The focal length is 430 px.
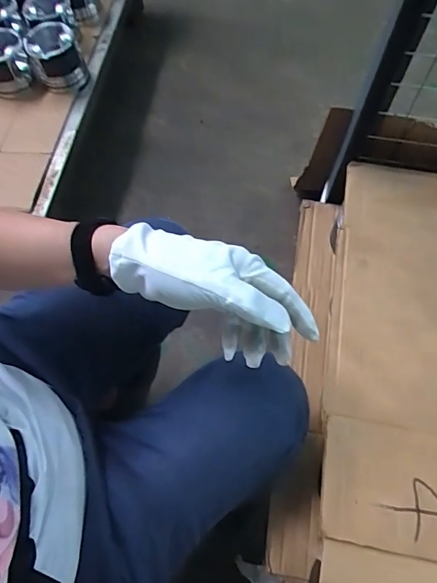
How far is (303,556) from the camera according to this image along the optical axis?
51.1 centimetres

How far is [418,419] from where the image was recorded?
480 millimetres

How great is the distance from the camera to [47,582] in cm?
37.8

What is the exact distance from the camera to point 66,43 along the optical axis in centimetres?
89.4

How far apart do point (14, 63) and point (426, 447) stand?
1.020 metres

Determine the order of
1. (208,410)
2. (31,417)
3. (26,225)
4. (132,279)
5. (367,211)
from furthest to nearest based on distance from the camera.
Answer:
(367,211) > (208,410) > (31,417) > (26,225) > (132,279)

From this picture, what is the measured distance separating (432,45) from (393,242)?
0.780ft

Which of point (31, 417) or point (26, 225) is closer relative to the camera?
point (26, 225)

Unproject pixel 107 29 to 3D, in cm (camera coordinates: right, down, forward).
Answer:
(-26.7, -62.8, 101.7)

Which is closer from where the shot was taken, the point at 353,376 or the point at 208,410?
the point at 208,410

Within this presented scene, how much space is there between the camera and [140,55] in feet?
3.817

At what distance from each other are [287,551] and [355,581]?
10.8 cm

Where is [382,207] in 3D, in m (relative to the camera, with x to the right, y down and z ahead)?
(0.233, -0.120, 0.605)

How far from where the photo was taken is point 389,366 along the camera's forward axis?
50.7 centimetres

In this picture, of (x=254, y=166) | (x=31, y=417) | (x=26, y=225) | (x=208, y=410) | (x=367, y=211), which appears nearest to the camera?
(x=26, y=225)

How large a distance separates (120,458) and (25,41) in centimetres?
85.8

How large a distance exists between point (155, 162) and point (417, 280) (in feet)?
2.835

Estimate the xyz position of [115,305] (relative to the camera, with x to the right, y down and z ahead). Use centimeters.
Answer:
(-11.5, 1.6, 47.8)

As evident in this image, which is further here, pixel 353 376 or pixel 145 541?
pixel 353 376

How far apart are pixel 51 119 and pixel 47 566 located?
2.751ft

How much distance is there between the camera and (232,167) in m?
1.152

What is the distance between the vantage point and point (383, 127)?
61.6 centimetres

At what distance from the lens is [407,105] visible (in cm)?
57.8
